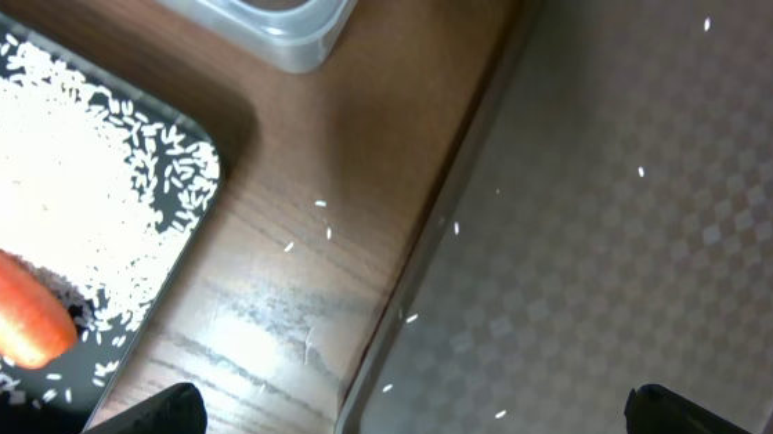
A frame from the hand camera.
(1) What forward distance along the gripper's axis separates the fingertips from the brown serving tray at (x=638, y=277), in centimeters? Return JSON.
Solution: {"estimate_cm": 17.2}
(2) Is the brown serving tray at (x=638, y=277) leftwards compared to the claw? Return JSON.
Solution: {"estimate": false}
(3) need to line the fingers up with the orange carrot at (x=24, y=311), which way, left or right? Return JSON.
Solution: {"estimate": "left"}
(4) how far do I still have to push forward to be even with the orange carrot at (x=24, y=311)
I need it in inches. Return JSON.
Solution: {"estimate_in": 4.0}
